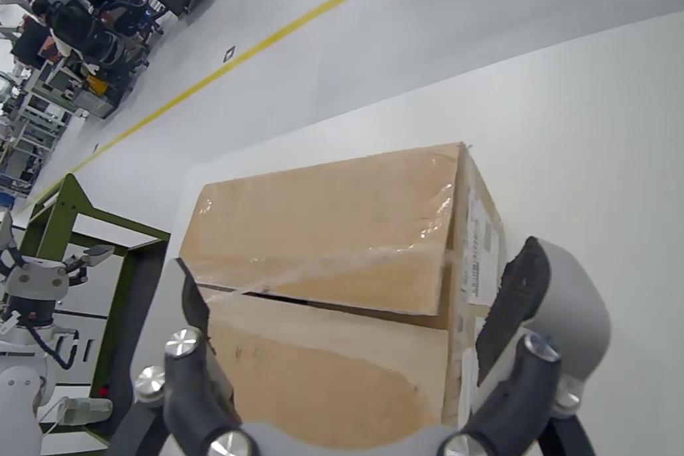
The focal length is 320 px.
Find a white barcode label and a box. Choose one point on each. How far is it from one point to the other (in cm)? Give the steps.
White barcode label: at (484, 243), depth ≈ 24.9 cm
Box: at (393, 238), depth ≈ 21.6 cm
Offset across the image ≈ 7.7 cm
Depth offset = 24.9 − 21.6 = 3.3 cm
Total distance = √(offset across the image² + depth offset²) = √(7.7² + 3.3²) = 8.4 cm
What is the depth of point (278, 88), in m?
1.78
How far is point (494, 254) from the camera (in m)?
0.29
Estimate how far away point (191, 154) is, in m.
2.08
